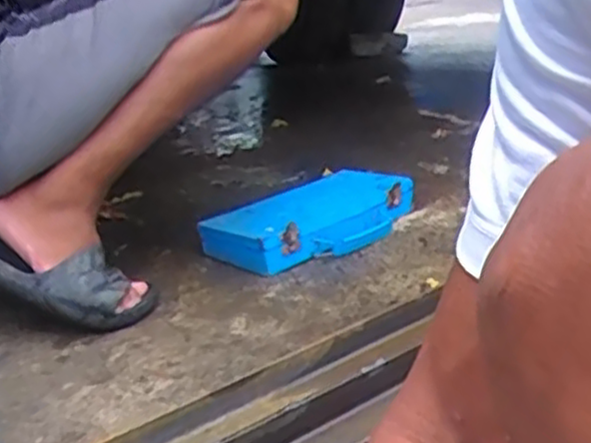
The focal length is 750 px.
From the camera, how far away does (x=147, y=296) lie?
916mm

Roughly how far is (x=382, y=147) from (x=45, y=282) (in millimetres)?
1745

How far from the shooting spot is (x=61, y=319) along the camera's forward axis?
837 mm

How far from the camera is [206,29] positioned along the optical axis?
837mm

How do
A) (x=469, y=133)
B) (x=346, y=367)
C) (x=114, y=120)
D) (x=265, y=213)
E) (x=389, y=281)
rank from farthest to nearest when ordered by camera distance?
(x=469, y=133)
(x=265, y=213)
(x=389, y=281)
(x=114, y=120)
(x=346, y=367)

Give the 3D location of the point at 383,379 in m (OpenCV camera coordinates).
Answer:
(0.081, 0.145, 0.687)

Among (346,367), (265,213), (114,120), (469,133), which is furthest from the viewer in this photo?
(469,133)

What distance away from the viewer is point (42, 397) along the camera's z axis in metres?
0.74

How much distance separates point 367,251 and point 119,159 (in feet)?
1.18

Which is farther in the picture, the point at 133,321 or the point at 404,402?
the point at 133,321

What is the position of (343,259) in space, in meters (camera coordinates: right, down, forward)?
(0.065, 0.052, 1.015)

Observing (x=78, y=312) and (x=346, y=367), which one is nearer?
(x=346, y=367)

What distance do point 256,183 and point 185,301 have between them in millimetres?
582

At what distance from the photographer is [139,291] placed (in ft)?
3.01

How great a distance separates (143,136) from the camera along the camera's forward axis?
86.7 cm

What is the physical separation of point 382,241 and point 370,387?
0.39 m

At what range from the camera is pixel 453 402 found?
1.065 feet

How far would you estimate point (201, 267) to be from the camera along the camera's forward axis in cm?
103.0

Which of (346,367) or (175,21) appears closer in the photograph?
(346,367)

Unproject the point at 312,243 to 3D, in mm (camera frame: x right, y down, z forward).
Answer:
(24, 31, 1021)

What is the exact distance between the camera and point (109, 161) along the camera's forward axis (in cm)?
85.3

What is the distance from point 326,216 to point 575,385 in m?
0.87

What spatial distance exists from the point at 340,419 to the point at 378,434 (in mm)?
319
